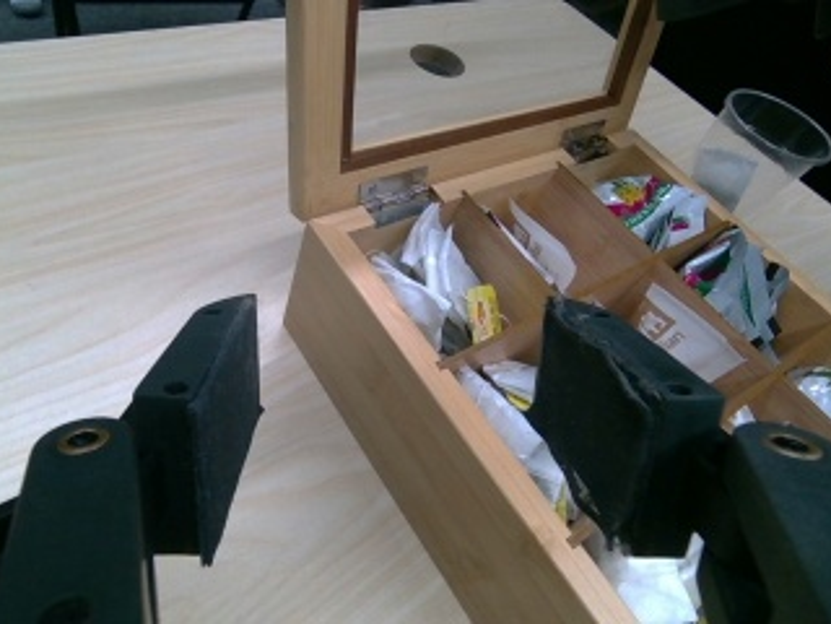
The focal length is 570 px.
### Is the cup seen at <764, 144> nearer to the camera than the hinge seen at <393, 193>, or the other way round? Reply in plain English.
The hinge, I think.

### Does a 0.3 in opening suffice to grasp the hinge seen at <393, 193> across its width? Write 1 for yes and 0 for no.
0

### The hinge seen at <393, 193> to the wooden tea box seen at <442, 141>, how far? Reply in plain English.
Somewhere around 1.4 in.

